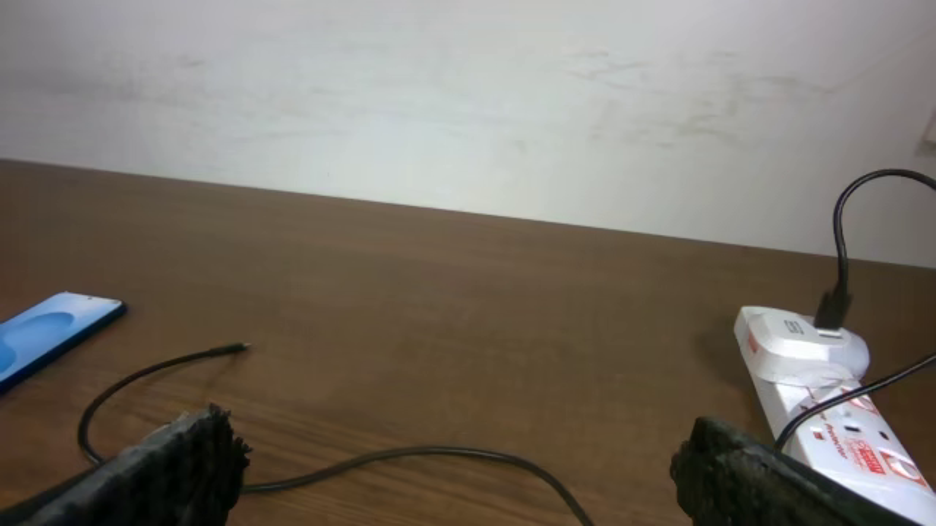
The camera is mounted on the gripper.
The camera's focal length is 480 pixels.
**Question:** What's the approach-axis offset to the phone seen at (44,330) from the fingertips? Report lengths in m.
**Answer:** Approximately 0.251m.

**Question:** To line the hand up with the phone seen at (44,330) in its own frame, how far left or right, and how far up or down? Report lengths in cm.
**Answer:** 34.4cm left, 14.0cm down.

